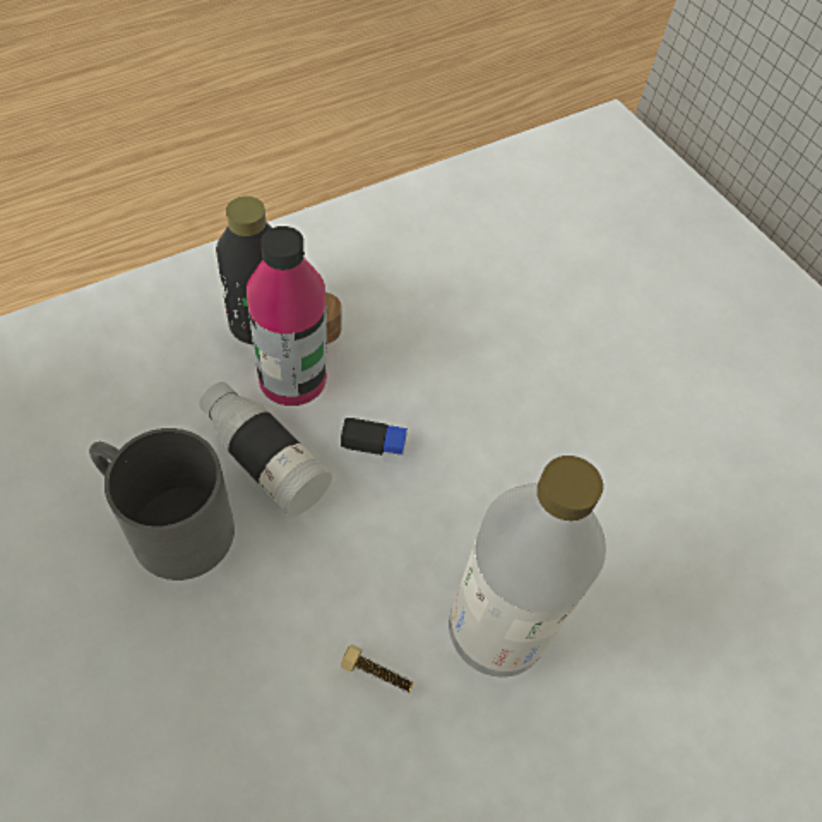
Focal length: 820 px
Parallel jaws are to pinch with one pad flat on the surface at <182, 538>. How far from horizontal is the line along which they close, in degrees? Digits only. 0
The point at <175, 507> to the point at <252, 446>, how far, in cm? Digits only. 7.9
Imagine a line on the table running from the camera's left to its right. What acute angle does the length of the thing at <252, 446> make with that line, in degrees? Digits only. 46
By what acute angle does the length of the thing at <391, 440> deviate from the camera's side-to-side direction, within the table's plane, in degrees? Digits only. 9
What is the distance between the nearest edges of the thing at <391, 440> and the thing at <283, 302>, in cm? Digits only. 3.9
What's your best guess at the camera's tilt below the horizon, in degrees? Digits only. 57
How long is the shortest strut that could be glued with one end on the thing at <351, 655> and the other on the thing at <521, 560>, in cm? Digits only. 3.9
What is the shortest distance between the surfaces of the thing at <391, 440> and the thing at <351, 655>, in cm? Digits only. 15.7
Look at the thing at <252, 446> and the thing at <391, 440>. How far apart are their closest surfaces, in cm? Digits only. 3.1
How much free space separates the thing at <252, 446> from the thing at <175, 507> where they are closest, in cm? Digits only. 2.4
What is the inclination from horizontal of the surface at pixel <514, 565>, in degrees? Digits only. 64
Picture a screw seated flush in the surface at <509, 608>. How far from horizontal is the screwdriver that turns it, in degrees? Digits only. 0
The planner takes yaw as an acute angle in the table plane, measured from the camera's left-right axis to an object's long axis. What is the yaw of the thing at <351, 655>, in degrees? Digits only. 23
